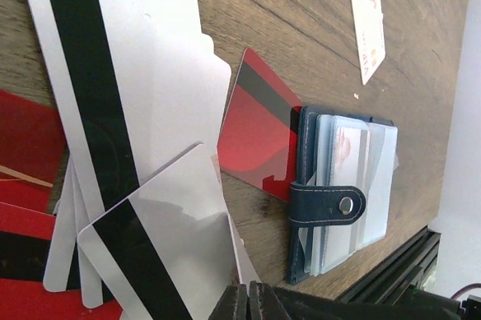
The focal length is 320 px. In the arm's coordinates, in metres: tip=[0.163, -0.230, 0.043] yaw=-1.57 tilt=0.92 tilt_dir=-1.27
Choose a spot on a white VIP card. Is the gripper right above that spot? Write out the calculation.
White VIP card: pixel (161, 248)
Where the gripper would land: (175, 271)
Offset right in the image ≈ -0.005 m
Offset up in the image ≈ 0.011 m
Image right, in the arm's axes = (cos(yaw), sin(yaw)) = (cos(-1.57), sin(-1.57)) = (0.001, -1.000)
Image up, in the arm's axes = (-sin(yaw), cos(yaw)) = (1.000, 0.001)
Move = offset right × image right + offset up × image up = -0.005 × (0.001, -1.000) + 0.011 × (1.000, 0.001) = (0.011, 0.005) m
Target = tip + move = (0.163, -0.230) + (0.011, 0.005) = (0.174, -0.225) m
Distance to move = √(0.011² + 0.005²) = 0.012 m
Lined up (within 0.02 m)? 0.012 < 0.02, so yes
